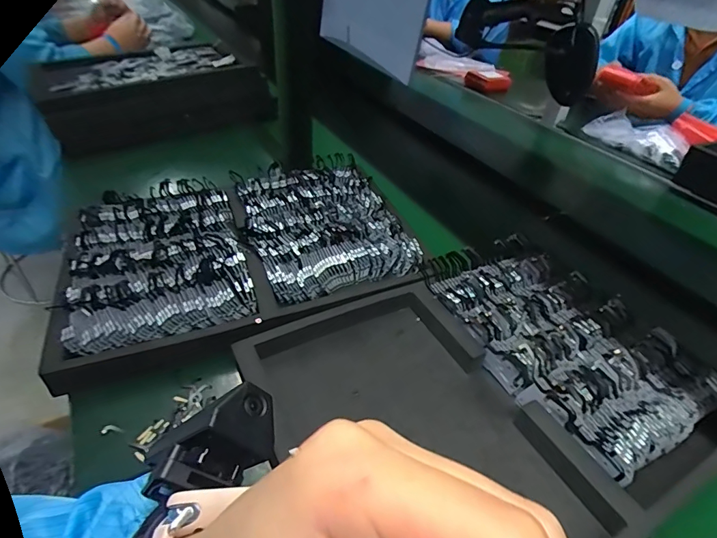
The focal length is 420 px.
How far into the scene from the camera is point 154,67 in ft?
2.822

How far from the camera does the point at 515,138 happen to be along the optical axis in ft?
3.561

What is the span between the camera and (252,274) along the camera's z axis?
49.3 cm

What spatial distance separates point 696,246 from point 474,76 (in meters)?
0.727

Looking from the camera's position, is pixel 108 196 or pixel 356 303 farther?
pixel 108 196

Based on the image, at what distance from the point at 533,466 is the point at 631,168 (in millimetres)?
810

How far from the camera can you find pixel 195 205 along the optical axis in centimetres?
60.0

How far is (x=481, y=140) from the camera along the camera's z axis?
3.764 feet

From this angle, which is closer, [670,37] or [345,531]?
[345,531]

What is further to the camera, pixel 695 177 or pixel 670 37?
pixel 670 37

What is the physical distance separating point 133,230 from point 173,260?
0.090 meters

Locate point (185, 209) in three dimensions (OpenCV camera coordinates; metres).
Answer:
(-0.247, -0.085, 0.592)

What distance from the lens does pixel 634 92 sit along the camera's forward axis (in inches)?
39.49

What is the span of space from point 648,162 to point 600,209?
0.128 meters

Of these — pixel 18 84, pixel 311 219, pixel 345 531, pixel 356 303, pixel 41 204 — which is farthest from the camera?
pixel 41 204

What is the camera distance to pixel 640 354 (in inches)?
16.44

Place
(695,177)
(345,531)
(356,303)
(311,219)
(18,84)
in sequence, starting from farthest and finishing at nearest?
(18,84), (695,177), (311,219), (356,303), (345,531)

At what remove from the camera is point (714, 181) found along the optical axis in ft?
2.636

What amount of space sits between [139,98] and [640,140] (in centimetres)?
104.0

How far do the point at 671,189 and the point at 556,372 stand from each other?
26.52 inches

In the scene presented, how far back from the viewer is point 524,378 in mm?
395

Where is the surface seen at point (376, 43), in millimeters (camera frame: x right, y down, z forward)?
(57, -711, 1310)

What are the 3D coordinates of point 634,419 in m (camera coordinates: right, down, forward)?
(0.239, 0.131, 0.360)
